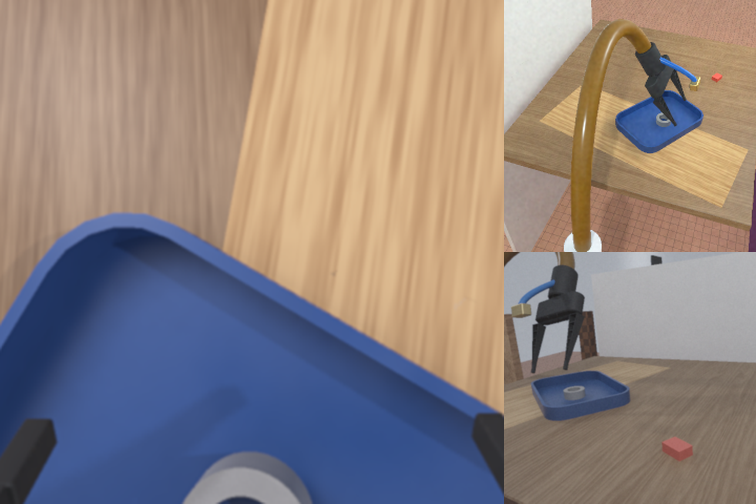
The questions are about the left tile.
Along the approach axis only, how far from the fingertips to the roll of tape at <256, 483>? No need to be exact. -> The forward distance from the fingertips along the tool axis to the roll of tape at <256, 483> is 0.03 m.
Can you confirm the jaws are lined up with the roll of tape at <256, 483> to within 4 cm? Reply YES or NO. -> NO.
